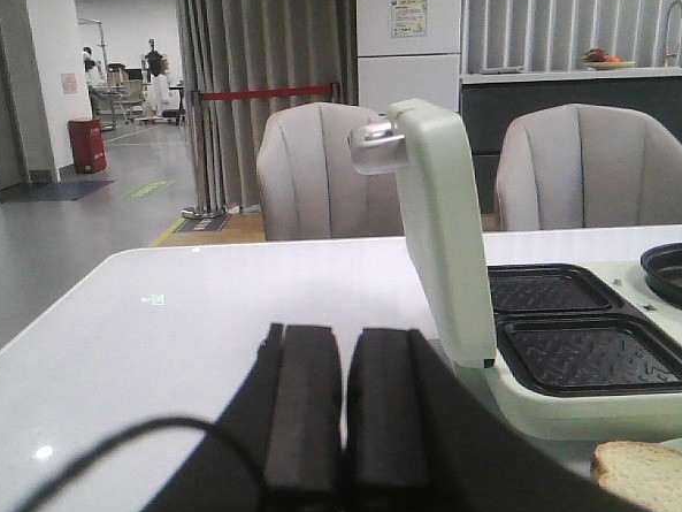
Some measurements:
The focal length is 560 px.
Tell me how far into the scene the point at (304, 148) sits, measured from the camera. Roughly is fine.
Approx. 67 inches
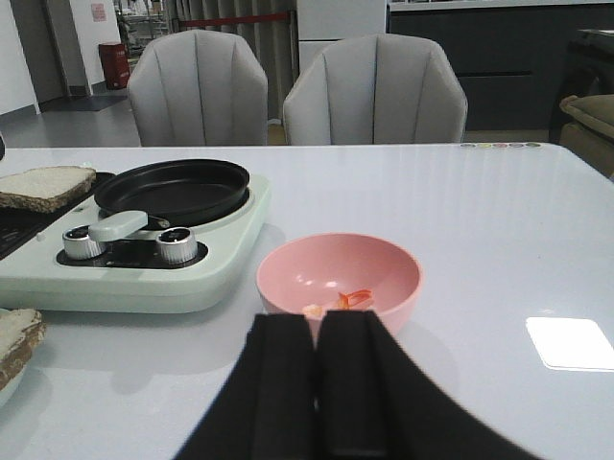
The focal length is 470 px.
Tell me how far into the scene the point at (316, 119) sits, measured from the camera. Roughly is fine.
Approx. 51 inches
